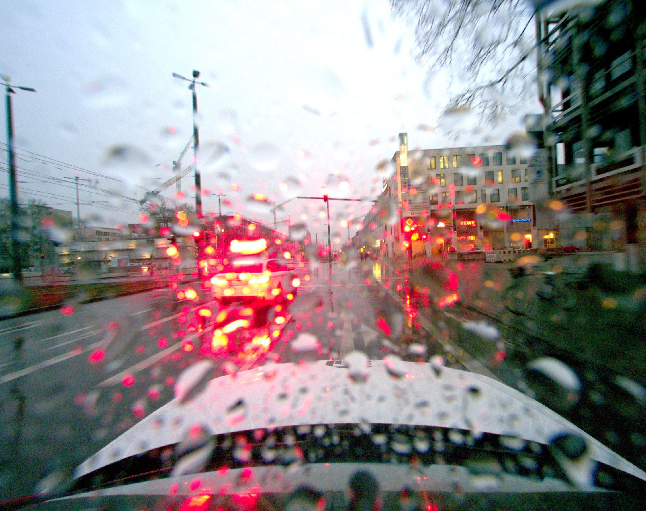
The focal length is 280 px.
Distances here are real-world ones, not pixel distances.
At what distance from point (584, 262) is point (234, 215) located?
23780 mm

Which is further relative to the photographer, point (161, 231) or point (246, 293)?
point (161, 231)

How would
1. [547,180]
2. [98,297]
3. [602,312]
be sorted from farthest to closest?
[547,180], [98,297], [602,312]

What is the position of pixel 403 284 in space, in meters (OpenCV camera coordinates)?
(5.95, 2.11, 19.98)

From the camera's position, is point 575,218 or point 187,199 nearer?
point 187,199

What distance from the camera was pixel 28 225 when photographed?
68.4 ft

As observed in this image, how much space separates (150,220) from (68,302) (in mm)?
10454

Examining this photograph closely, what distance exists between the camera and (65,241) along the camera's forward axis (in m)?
22.0

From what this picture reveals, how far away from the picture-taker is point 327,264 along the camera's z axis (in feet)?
164

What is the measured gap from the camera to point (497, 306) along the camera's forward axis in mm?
6597

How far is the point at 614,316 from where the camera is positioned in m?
5.04

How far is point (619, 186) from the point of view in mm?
11563

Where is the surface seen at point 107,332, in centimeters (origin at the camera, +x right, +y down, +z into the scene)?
(-458, 163, 634)

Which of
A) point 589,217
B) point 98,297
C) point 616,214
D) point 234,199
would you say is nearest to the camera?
point 98,297

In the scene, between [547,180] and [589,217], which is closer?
[547,180]

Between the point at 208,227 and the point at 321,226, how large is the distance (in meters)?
30.0

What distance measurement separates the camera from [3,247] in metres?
21.2

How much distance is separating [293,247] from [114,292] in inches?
1455

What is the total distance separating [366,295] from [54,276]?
176 ft

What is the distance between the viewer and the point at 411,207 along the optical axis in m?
19.8

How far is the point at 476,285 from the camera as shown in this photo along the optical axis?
997 cm

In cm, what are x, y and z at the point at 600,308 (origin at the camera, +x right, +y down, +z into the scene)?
(619, 116, 572)

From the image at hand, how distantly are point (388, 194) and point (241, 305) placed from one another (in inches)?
597
